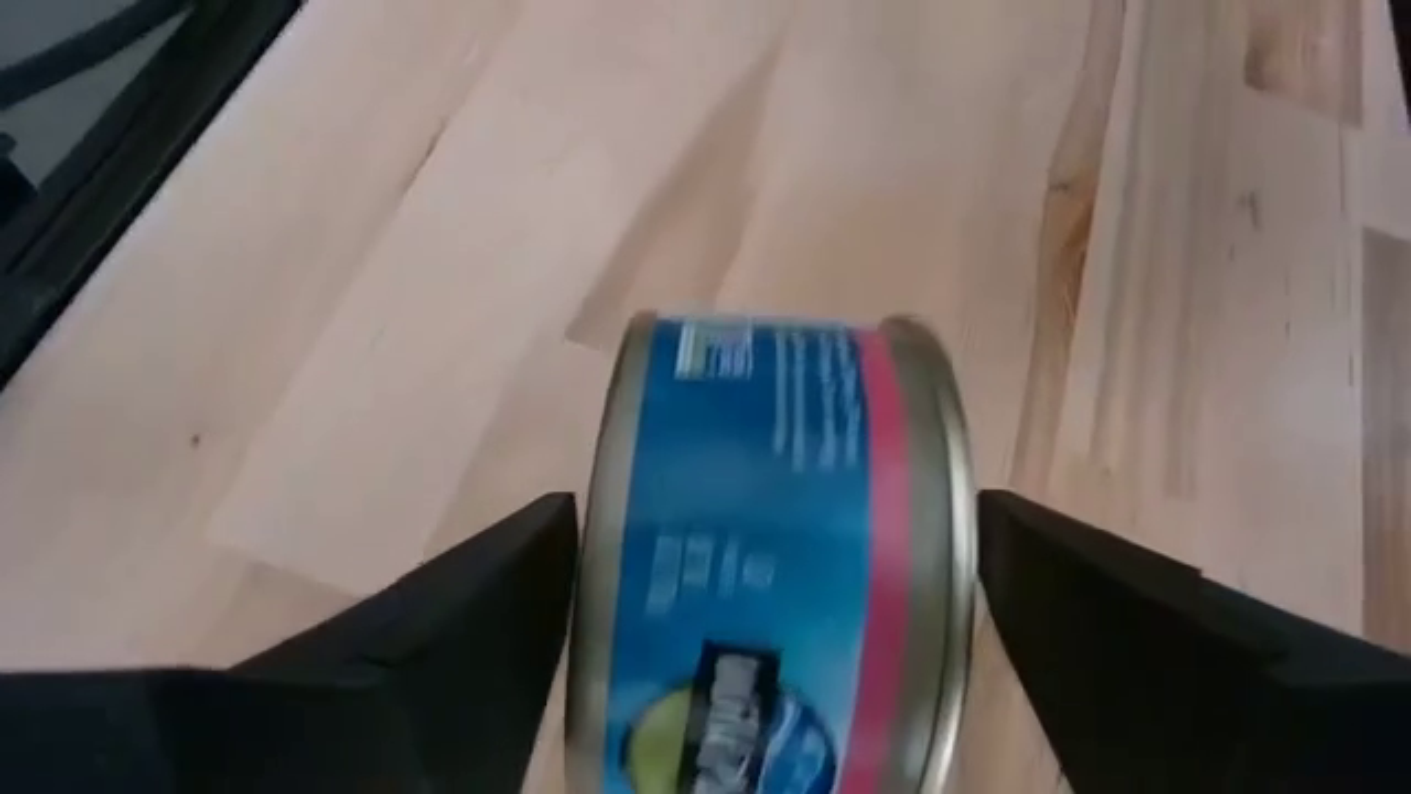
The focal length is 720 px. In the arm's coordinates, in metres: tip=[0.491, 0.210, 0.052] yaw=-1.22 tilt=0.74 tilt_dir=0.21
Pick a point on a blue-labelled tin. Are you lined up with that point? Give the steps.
Blue-labelled tin: at (777, 541)
Spot straight below the gripper: (789, 520)
Offset right in the image ≈ -0.007 m
Offset up in the image ≈ -0.008 m
Image right, in the arm's axes = (cos(yaw), sin(yaw)) = (cos(-1.22), sin(-1.22)) = (0.344, -0.939)
Image up, in the arm's axes = (-sin(yaw), cos(yaw)) = (0.939, 0.344)
Move = offset right · image right + offset up · image up = -0.007 · (0.344, -0.939) + (-0.008) · (0.939, 0.344) = (-0.010, 0.004) m
New position = tip + move = (0.491, 0.210) + (-0.010, 0.004) = (0.481, 0.214) m
Length of the move = √((-0.010)² + 0.004²) = 0.011 m
Lined up (within 0.02 m)? 0.011 < 0.02, so yes
